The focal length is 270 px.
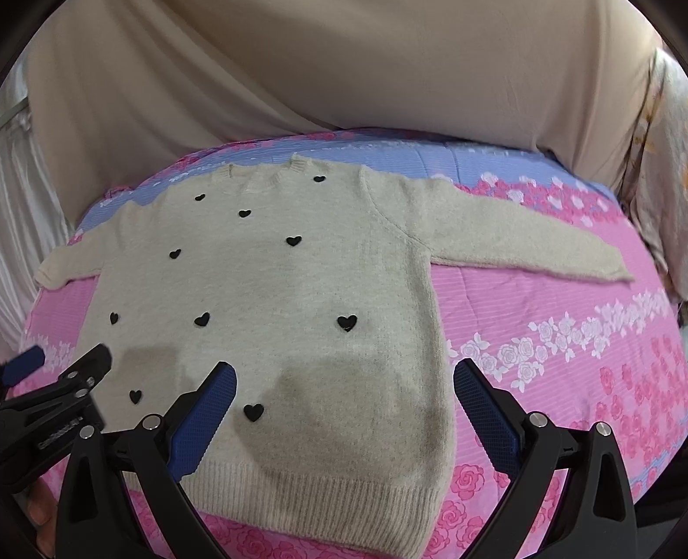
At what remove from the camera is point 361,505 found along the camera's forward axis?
0.518ft

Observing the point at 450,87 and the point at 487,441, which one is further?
the point at 450,87

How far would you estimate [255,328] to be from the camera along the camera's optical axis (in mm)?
264

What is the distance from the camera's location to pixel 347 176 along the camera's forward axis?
0.41m

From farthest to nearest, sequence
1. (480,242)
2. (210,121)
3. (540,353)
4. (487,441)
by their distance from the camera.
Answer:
1. (210,121)
2. (480,242)
3. (540,353)
4. (487,441)

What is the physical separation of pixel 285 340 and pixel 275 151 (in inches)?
17.98

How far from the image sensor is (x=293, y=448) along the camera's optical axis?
19.1cm

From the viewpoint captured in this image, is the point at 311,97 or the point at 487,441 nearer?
the point at 487,441

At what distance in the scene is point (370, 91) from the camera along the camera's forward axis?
41.9cm

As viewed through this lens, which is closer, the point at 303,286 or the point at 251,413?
the point at 251,413

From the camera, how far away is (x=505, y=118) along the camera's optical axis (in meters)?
0.41

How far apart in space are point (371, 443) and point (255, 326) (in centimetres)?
16.2

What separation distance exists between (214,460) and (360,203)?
1.182 ft

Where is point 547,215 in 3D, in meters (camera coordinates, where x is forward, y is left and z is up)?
(0.362, -0.354, 0.116)

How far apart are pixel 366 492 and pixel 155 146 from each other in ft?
2.62

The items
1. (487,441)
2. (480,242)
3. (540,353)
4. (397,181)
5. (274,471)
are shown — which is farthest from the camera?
(397,181)

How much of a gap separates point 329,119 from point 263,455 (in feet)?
1.99

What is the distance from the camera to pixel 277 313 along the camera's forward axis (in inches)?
10.80

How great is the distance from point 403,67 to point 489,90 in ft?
0.57

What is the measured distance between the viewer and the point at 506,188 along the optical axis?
1.343 feet

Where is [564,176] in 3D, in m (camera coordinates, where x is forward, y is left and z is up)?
(0.435, -0.510, 0.245)

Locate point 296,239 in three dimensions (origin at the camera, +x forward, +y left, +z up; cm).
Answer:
(33.6, 6.0, 5.0)

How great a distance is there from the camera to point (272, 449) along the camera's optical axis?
0.625ft
